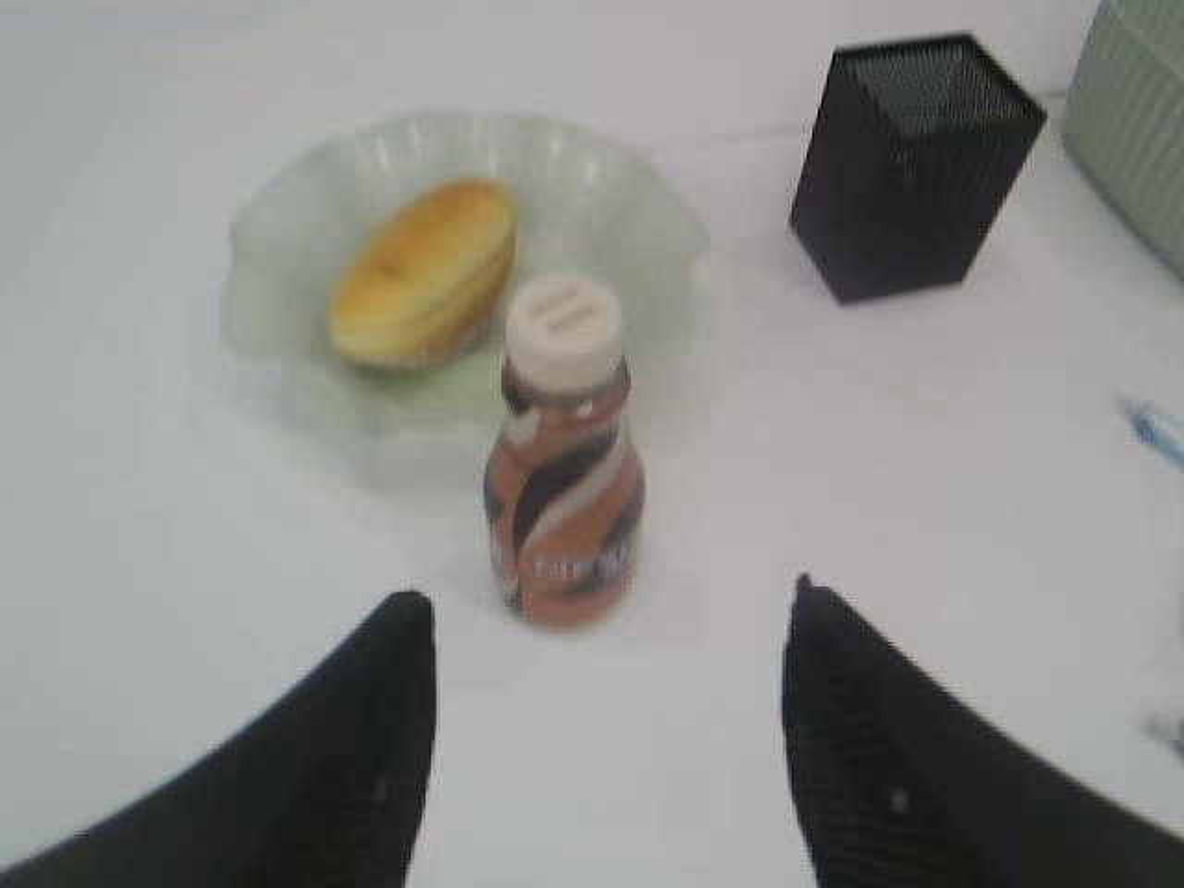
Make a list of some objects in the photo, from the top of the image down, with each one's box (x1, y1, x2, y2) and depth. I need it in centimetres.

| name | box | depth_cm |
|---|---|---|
| green basket | [1066, 0, 1184, 272] | 49.4 |
| black mesh pen holder | [790, 35, 1047, 303] | 39.7 |
| green bowl | [220, 113, 709, 440] | 47.4 |
| yellow bread roll | [331, 179, 516, 368] | 39.3 |
| brown bottle | [485, 276, 646, 627] | 28.1 |

